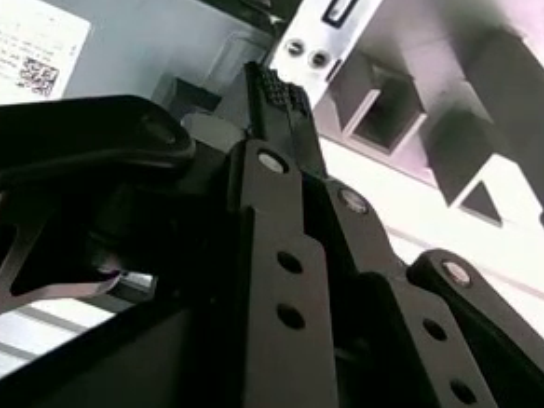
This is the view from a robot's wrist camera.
Camera distance of the surface at <392, 293>? Answer in centimeters.
Answer: 10.2 cm
is the surface at <507, 407> closer than 20 cm to the camera
Answer: yes
The surface at <259, 185> vs the surface at <431, 129>, which is nearer the lens?
Answer: the surface at <259, 185>
Can you tell how far the surface at <17, 276> is from the camera? Answer in centimeters.
Answer: 10.8 cm
